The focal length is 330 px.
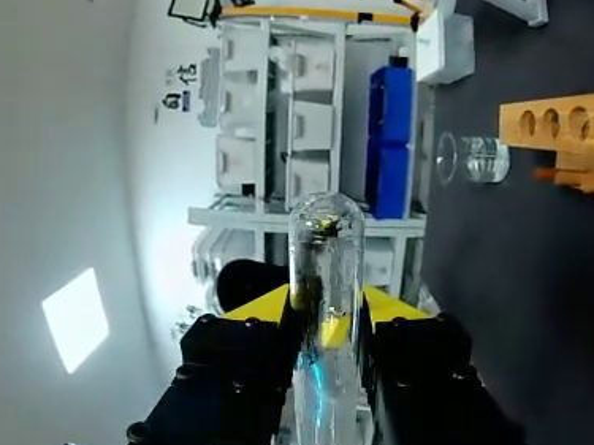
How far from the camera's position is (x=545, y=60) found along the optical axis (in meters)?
0.250

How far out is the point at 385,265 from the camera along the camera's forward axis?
79.18 inches

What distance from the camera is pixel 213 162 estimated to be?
242.6 cm

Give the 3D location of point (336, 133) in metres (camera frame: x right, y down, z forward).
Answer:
(0.209, -0.471, 1.728)

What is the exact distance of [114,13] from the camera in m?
1.897

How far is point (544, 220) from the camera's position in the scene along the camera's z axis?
28.4 centimetres

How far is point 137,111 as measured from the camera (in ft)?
7.790

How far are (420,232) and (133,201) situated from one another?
2.237 metres

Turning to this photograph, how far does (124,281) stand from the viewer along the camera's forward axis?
2618 mm

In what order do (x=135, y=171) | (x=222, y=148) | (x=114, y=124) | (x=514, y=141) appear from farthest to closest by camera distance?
(x=135, y=171), (x=114, y=124), (x=222, y=148), (x=514, y=141)

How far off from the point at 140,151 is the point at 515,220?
268.1 centimetres

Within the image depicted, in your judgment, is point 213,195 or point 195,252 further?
point 213,195

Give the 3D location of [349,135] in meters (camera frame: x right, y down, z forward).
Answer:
(0.366, -0.611, 2.277)

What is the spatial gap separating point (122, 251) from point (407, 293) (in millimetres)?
2295

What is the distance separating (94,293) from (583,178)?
2679 millimetres

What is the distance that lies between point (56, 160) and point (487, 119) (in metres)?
2.233

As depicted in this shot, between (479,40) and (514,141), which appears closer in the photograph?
(514,141)

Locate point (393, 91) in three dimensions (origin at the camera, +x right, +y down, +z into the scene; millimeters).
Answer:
(500, -677, 1590)

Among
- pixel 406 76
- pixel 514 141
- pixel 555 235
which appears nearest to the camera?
pixel 514 141

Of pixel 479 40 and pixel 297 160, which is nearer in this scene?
pixel 479 40

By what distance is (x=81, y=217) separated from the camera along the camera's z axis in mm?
2032

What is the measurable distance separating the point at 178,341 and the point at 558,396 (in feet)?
10.683

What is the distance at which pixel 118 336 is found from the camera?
250.2cm
